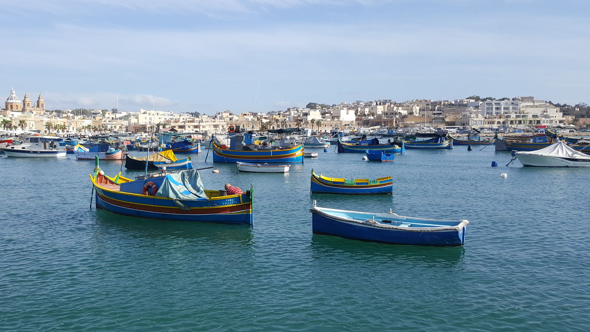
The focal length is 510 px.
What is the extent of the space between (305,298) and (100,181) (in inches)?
829

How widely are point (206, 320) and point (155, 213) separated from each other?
14545 millimetres

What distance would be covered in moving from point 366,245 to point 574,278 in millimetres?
8063

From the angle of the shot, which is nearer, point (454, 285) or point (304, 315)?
point (304, 315)

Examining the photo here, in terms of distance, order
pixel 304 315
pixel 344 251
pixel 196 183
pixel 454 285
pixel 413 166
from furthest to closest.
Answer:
1. pixel 413 166
2. pixel 196 183
3. pixel 344 251
4. pixel 454 285
5. pixel 304 315

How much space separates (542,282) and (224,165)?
175ft

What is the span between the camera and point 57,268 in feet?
64.0

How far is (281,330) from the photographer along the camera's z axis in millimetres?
14205

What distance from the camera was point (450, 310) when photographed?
15.9 m

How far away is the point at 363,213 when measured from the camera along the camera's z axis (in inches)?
1019

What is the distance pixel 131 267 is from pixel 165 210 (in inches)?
312

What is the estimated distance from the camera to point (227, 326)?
14.4m

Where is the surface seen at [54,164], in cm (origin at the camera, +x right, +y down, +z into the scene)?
(-3285, -26, 6822)

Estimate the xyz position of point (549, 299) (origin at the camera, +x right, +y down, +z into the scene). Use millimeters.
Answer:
(8121, 4278, 16825)

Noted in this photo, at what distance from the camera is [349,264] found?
20599mm

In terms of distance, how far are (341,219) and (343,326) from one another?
9638mm

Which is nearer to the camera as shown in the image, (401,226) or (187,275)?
(187,275)

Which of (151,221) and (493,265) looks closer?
(493,265)

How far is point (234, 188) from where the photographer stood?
28.4 metres

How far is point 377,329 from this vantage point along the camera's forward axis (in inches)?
567

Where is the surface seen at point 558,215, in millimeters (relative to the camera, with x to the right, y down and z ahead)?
(15670, 2987, 31475)

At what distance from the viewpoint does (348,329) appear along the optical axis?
14.4 meters

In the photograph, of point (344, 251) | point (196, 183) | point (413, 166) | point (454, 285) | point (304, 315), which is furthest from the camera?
point (413, 166)
